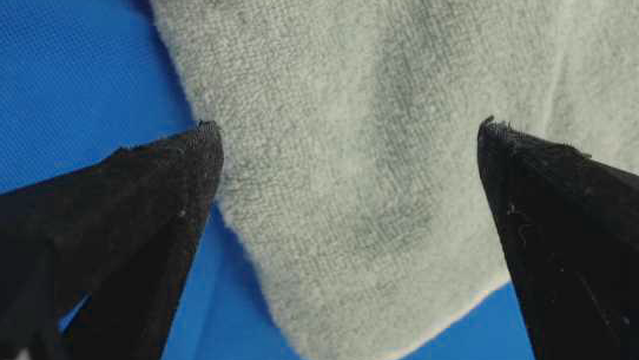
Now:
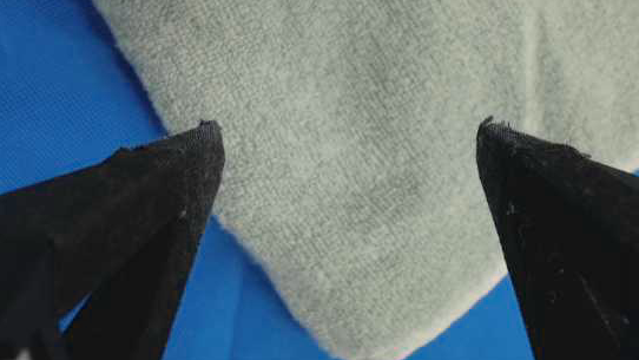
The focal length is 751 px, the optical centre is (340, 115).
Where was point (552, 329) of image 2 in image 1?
on the gripper
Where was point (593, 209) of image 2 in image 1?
on the gripper
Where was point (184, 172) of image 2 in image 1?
on the gripper
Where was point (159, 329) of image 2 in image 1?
on the gripper
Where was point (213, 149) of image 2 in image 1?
on the gripper
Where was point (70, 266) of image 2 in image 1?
on the gripper
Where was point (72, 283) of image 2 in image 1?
on the gripper
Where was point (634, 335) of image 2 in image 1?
on the gripper
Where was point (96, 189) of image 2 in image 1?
on the gripper
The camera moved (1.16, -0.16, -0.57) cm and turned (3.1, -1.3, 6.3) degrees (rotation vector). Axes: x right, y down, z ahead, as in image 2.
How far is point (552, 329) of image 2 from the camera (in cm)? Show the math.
Same point in image 1: it moves with the camera, so can't triangulate
Depth ≈ 12.5 cm
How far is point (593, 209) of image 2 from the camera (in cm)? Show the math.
Same point in image 1: it moves with the camera, so can't triangulate
Depth ≈ 10.5 cm
